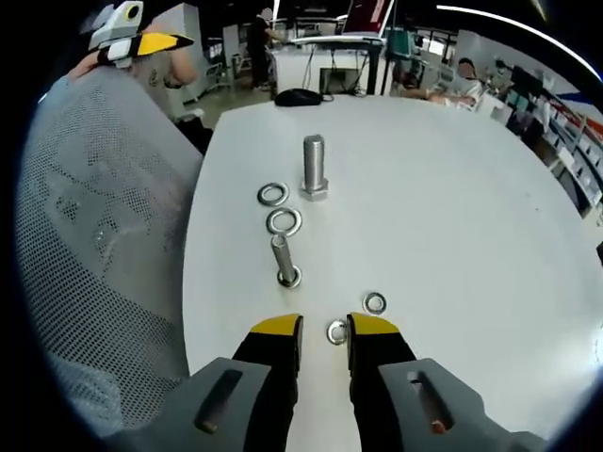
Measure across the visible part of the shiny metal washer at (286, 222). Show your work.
Physical span ≈ 3.5 cm
Edge pixels: (267, 222), (301, 222)
Span in the image = 301 − 267 = 34 px
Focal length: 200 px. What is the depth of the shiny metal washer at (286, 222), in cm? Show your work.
Distance = focal length × physical span ÷ span in the image = 200 × 3.5 ÷ 34 = 20.6 cm
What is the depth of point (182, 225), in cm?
22.6
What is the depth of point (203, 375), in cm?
4.7
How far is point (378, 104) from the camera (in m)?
0.417
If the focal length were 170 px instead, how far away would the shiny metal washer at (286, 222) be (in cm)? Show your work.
Distance = focal length × physical span ÷ span in the image = 170 × 3.5 ÷ 34 = 17.5 cm
